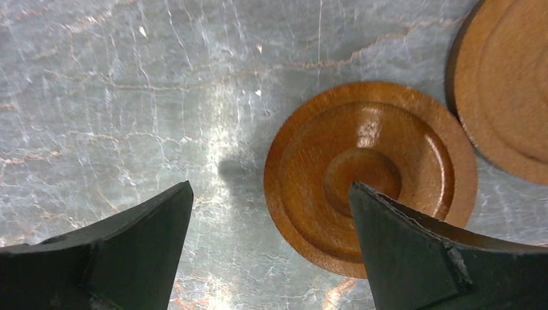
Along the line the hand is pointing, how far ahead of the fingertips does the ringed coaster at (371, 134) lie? About 1.9 cm
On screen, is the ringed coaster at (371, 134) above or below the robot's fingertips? Above
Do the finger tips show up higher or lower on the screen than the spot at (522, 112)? Lower
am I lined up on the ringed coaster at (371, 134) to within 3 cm No
